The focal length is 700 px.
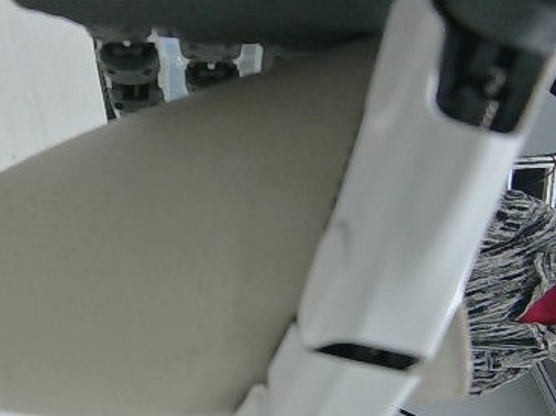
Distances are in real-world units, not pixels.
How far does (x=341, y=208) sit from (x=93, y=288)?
51 mm

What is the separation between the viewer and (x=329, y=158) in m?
0.111

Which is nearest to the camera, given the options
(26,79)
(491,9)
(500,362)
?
(491,9)

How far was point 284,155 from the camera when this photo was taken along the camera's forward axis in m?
0.114

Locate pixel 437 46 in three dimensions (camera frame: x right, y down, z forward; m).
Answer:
(0.018, -0.018, 0.080)

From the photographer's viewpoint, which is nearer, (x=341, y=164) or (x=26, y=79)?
(x=341, y=164)

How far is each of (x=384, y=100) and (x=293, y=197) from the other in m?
0.030

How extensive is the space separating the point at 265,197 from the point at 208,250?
0.013 m

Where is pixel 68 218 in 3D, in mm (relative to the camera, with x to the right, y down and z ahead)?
(-38, 2, 125)

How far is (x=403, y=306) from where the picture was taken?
92 millimetres

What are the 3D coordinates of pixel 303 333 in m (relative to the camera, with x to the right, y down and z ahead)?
(0.004, 0.018, 0.101)

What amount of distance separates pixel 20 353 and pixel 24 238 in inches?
0.87

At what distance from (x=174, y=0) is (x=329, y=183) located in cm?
3.6

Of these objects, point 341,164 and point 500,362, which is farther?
point 500,362

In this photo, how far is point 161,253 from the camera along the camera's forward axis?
0.117 meters

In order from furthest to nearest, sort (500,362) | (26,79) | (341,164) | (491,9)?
(500,362), (26,79), (341,164), (491,9)

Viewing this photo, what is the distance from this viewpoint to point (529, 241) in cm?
145.8

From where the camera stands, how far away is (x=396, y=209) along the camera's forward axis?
0.287ft

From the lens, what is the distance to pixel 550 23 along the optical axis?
0.253 feet

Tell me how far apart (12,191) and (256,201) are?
2.07 inches

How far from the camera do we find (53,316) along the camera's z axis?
0.409 feet

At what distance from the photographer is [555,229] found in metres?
1.472
